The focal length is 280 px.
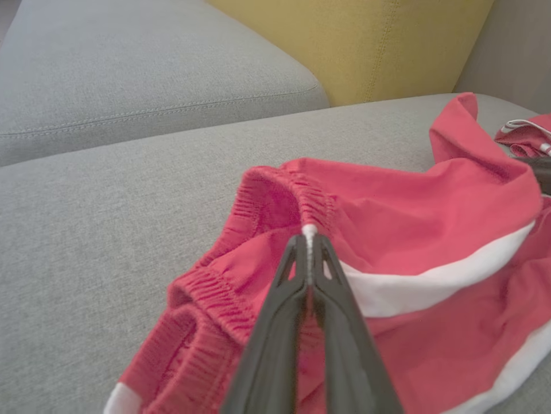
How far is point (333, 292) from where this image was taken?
75 millimetres

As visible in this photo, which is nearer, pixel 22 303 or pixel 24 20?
pixel 22 303

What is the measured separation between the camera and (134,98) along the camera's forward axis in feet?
1.40

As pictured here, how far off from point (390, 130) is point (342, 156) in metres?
0.10

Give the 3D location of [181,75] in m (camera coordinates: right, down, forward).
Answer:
(-0.148, -0.208, 0.470)

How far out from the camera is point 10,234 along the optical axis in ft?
0.65

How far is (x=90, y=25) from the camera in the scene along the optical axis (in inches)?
23.09

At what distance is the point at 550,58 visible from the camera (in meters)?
0.48

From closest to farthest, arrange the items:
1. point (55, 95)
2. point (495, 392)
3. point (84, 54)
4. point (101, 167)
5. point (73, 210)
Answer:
point (495, 392) < point (73, 210) < point (101, 167) < point (55, 95) < point (84, 54)

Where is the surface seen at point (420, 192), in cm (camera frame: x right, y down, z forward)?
(10.0, -1.0, 18.4)

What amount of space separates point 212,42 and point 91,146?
316mm

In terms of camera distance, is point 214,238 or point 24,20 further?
point 24,20

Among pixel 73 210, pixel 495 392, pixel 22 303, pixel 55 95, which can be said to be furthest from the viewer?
pixel 55 95

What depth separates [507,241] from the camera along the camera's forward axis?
0.13m

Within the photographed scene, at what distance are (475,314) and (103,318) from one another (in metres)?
0.21

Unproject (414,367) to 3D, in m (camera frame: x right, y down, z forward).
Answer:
(0.070, 0.081, 0.130)

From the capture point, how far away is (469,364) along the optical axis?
0.13 meters

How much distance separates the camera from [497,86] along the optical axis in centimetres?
57.6

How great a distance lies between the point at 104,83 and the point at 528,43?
774 millimetres

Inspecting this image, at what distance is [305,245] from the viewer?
9.3 centimetres

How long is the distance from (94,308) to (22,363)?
3.7 centimetres

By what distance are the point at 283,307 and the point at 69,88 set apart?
48.8cm

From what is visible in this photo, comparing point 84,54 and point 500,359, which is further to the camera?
point 84,54
